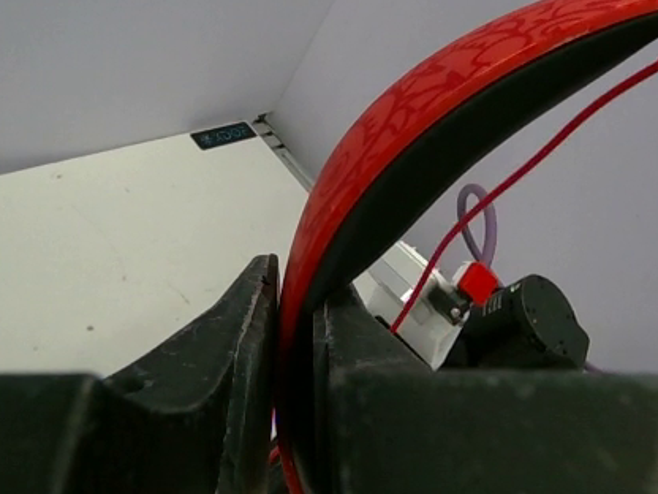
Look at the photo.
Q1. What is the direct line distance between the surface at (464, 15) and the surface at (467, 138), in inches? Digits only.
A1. 28.2

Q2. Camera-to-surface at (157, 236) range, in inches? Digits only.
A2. 29.4

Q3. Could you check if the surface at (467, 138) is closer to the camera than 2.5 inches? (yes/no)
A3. no

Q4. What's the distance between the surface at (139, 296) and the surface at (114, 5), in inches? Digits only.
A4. 12.2

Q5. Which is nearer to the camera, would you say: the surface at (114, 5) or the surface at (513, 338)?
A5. surface at (513, 338)

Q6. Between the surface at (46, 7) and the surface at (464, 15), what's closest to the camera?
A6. surface at (46, 7)

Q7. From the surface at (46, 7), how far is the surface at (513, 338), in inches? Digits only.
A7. 19.8

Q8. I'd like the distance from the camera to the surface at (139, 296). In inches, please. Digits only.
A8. 27.1

